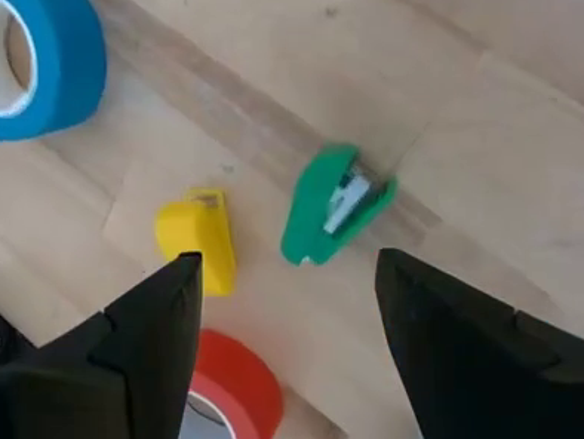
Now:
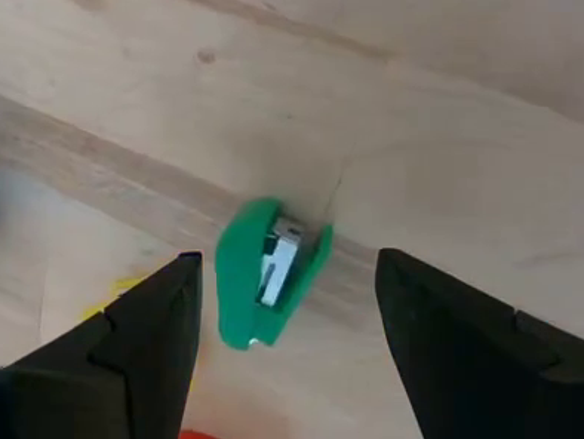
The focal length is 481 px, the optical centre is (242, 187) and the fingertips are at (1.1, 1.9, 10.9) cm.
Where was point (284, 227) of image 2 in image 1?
[360, 170]
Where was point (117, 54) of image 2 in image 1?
out of view
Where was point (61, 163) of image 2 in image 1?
[171, 74]
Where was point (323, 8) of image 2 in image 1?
out of view
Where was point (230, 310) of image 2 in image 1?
[295, 230]
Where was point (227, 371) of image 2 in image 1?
[275, 281]
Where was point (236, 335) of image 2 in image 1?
[293, 251]
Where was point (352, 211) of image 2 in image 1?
[417, 169]
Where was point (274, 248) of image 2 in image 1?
[347, 185]
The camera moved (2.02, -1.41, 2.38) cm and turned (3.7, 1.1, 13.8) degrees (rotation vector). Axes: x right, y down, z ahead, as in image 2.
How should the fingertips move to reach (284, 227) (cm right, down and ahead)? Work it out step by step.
In image 1: (360, 170)
Lens distortion: small
Corrected for the turn = (360, 170) rotated by (-3.7, -1.1, -13.8) degrees = (346, 174)
Parallax in x = 346 - 284 = 62 px
Pixels from centre = 346 - 242 = 104 px
Depth = (focal length * move right - pixels from centre * move ahead) / parallax = (481 * 2.02 - 104 * 2.38) / 62 = (971.62 - 247.52) / 62 = 724.1 / 62 = 11.7 cm
Right of the camera = (x - centre x) * depth / focal length = (284 - 242) * 11.7 / 481 = 1.0 cm
Down from the camera = (y - centre y) * depth / focal length = (227 - 187) * 11.7 / 481 = 1.0 cm
Offset = (right, down, depth) - fingertips = (1.0, 1.0, 11.7) - (1.1, 1.9, 10.9) = (-0.1, -0.9, 0.8) cm
Would the fingertips close on that exact spot? maybe
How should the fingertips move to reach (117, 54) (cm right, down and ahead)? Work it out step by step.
In image 1: out of view, so can't triangulate
Depth: about 12.8 cm
Right of the camera = (x - centre x) * depth / focal length = (117 - 242) * 12.8 / 481 = -3.3 cm
Down from the camera = (y - centre y) * depth / focal length = (54 - 187) * 12.8 / 481 = -3.5 cm
Offset = (right, down, depth) - fingertips = (-3.3, -3.5, 12.8) - (1.1, 1.9, 10.9) = (-4.4, -5.4, 1.9) cm
Would the fingertips close on that exact spot? no
